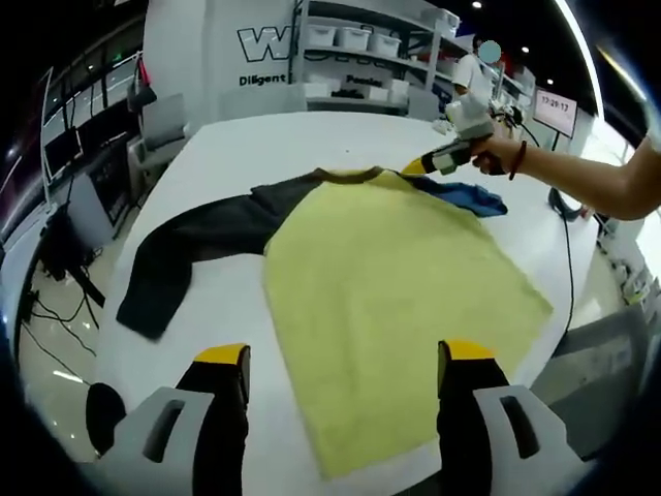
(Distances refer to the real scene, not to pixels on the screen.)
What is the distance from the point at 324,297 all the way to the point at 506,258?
0.305 metres

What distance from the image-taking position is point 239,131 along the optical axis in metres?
0.642

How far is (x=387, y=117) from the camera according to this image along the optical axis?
0.987 m

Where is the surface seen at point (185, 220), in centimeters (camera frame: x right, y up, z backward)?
(-20.4, 3.7, -24.7)

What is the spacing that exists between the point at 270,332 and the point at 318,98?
2.144 metres

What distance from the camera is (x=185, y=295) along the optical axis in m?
0.202

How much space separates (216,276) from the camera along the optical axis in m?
0.226

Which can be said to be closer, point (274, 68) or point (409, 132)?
point (409, 132)

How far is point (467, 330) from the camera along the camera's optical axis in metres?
0.198

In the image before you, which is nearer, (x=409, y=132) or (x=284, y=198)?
(x=284, y=198)

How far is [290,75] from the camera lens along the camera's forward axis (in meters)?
1.908

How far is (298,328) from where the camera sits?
0.639ft

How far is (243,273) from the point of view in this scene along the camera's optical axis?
23.4 cm

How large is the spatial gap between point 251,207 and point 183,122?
6.579 feet

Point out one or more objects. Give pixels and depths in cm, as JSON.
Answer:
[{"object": "yellow garment", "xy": [398, 300], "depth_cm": 22.3}, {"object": "white table", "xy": [258, 145], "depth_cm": 52.9}]

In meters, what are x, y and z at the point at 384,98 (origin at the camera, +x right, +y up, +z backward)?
(0.557, 1.679, -2.006)

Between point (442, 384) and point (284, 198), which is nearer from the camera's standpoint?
point (442, 384)

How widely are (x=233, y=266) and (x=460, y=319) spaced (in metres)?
0.268
